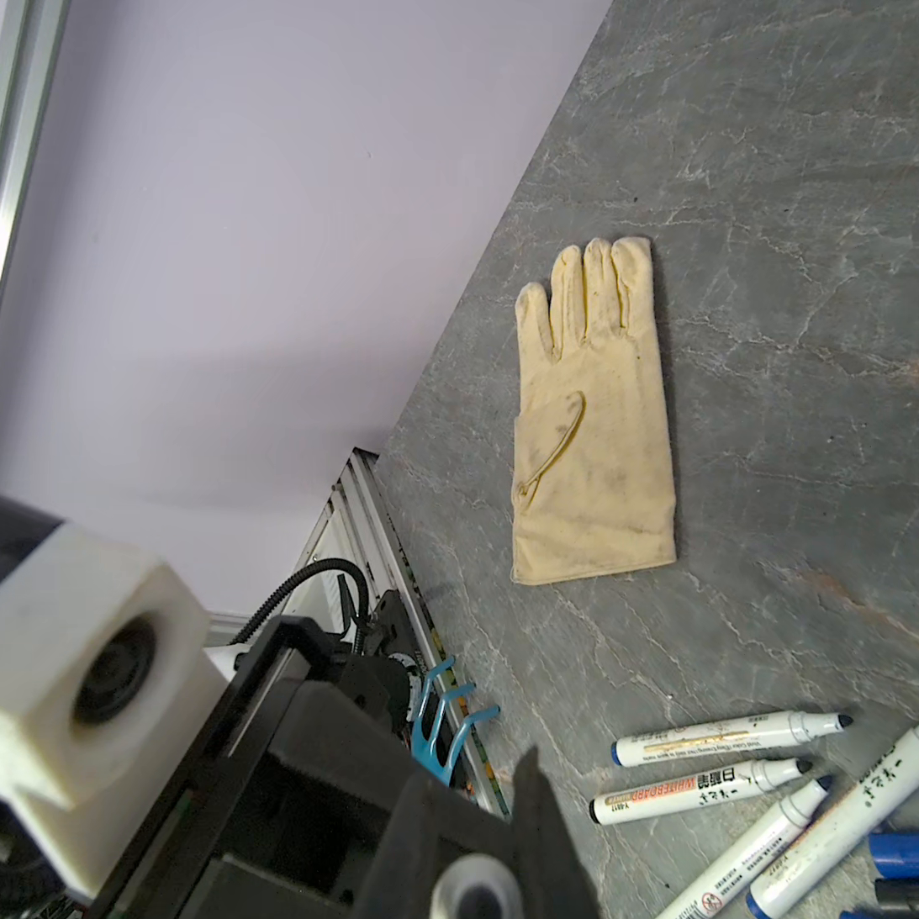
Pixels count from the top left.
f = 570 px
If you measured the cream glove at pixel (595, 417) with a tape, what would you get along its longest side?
Around 9.3 inches.
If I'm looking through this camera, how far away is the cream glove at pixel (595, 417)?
Around 15.5 inches.
